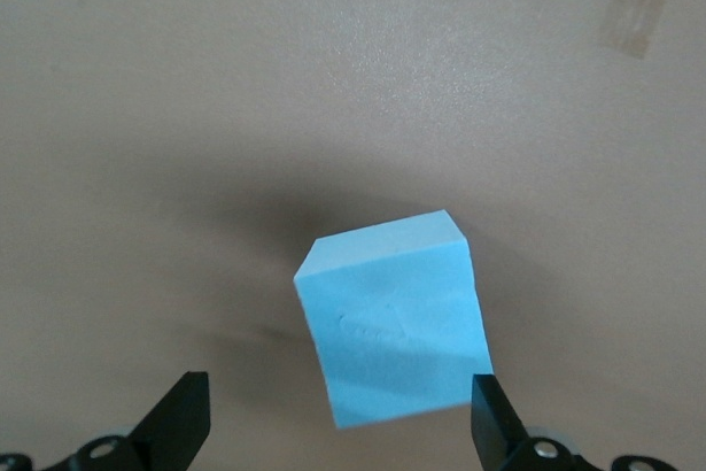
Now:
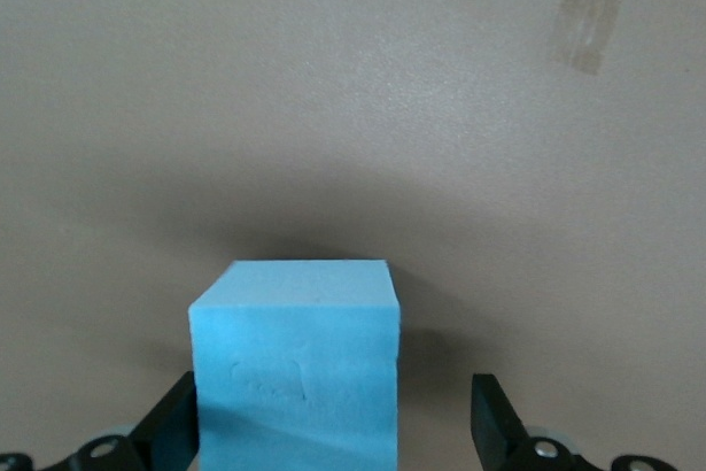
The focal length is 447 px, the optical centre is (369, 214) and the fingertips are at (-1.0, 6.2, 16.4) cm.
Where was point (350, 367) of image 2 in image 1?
[437, 300]
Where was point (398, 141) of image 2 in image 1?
[462, 122]
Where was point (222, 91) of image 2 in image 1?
[301, 77]
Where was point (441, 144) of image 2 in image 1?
[500, 124]
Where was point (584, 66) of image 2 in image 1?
[632, 50]
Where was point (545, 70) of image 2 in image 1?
[596, 55]
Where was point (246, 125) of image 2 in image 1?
[323, 108]
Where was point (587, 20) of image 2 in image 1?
[636, 8]
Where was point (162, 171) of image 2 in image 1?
[246, 150]
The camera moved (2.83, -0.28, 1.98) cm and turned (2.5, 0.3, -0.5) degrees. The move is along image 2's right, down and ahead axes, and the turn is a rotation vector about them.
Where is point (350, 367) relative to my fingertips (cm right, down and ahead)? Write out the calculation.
Match in image 1: (437, 300)
Lens distortion: small
Without the rotation = (437, 300) rotated by (-2.5, -0.3, 0.5) degrees = (434, 321)
Shift in x = 434 - 350 = 84 px
Pixels from centre = 434 - 369 = 65 px
Depth = (focal length * move right - pixels from centre * move ahead) / shift = (447 * 2.83 - 65 * 1.98) / 84 = (1265.01 - 128.7) / 84 = 1136.31 / 84 = 13.5 cm
Right of the camera = (x - centre x) * depth / focal length = (350 - 369) * 13.5 / 447 = -0.6 cm
Down from the camera = (y - centre y) * depth / focal length = (367 - 214) * 13.5 / 447 = 4.6 cm
From the fingertips = (right, down, depth) - fingertips = (-0.6, 4.6, 13.5) - (-1.0, 6.2, 16.4) = (0.4, -1.6, -2.9) cm
Would closing now pinch that exact spot? maybe
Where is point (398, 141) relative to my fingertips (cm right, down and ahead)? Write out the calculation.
Match in image 1: (462, 122)
Lens distortion: small
Without the rotation = (462, 122) rotated by (-2.5, -0.3, 0.5) degrees = (460, 143)
Shift in x = 460 - 398 = 62 px
Pixels from centre = 460 - 369 = 91 px
Depth = (focal length * move right - pixels from centre * move ahead) / shift = (447 * 2.83 - 91 * 1.98) / 62 = (1265.01 - 180.18) / 62 = 1084.83 / 62 = 17.5 cm
Right of the camera = (x - centre x) * depth / focal length = (398 - 369) * 17.5 / 447 = 1.1 cm
Down from the camera = (y - centre y) * depth / focal length = (141 - 214) * 17.5 / 447 = -2.9 cm
From the fingertips = (right, down, depth) - fingertips = (1.1, -2.9, 17.5) - (-1.0, 6.2, 16.4) = (2.1, -9.1, 1.1) cm
Would closing now pinch that exact spot? no
